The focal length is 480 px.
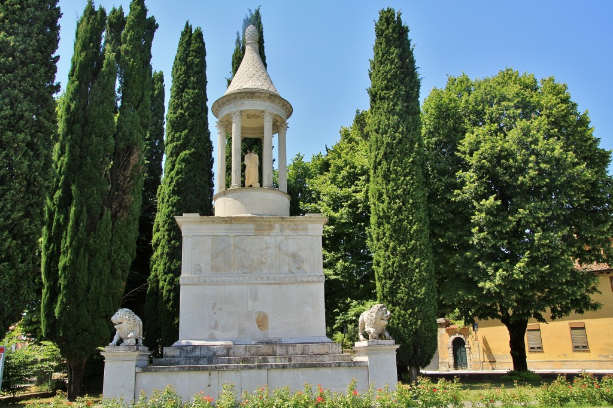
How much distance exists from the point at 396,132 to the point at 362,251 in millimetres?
5965

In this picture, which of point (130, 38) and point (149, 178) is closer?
point (130, 38)

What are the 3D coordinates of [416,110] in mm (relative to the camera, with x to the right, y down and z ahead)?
(4870, -4154, 21453)

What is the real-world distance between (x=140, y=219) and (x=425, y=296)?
14.7 metres

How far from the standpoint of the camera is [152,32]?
24375 millimetres

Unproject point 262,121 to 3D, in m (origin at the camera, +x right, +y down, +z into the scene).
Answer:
(-1.53, -2.88, 16.81)

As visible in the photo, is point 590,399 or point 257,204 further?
point 257,204

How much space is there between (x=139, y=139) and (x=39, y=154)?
206 inches

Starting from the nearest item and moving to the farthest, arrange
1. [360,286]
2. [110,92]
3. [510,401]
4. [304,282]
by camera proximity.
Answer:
[510,401]
[304,282]
[110,92]
[360,286]

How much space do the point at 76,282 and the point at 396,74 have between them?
50.8 ft

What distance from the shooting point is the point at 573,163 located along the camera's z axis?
20.2m

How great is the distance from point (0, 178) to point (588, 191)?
71.5 feet

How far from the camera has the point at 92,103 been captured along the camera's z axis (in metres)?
18.0

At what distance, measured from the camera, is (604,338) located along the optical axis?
28641 mm

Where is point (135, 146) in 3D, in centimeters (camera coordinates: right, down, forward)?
(-699, -234, 1980)

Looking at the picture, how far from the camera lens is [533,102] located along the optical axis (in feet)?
70.7

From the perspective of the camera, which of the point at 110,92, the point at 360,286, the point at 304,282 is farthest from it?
the point at 360,286

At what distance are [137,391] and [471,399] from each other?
28.4 ft

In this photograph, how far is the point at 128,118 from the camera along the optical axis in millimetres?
19797

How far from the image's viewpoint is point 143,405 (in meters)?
9.05

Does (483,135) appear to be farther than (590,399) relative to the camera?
Yes

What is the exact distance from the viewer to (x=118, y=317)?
434 inches

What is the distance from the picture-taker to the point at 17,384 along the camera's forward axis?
16531 millimetres
